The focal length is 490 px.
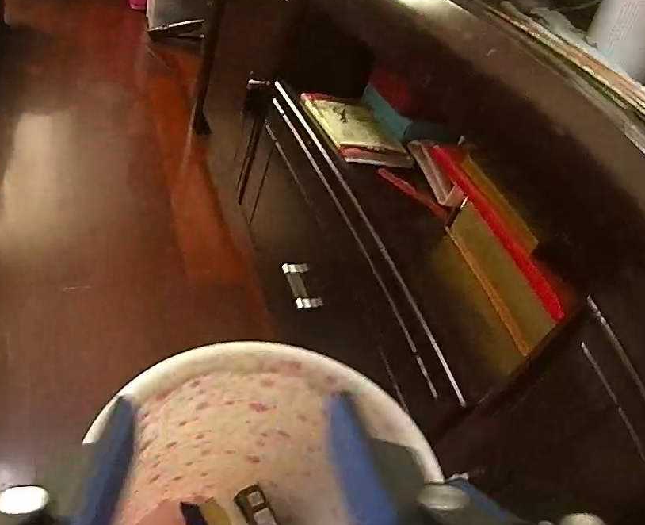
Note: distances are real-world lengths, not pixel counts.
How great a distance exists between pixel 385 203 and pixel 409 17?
23.5 cm

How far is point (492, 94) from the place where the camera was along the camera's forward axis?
36.0 centimetres

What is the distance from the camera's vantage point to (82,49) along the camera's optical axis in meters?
1.468

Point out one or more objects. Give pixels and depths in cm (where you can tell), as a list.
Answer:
- dark wooden dresser [511, 197]
- white waste bin [153, 387]: 26.0 cm

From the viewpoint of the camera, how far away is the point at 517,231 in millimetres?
447

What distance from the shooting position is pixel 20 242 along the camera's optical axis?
820 mm

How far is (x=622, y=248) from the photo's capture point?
270mm

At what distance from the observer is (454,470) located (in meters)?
0.410

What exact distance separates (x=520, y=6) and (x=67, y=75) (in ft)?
4.460

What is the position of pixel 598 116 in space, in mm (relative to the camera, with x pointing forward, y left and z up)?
(278, -188, 96)

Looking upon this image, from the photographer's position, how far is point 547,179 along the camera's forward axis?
1.056ft

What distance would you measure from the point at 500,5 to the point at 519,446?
0.442 metres

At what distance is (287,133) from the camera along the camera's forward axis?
2.382ft

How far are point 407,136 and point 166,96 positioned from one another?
952 millimetres

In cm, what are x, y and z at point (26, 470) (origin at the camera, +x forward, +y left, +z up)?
(54.8, 40.7, -29.6)

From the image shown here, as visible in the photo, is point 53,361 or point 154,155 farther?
point 154,155

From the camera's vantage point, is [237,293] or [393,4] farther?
[237,293]
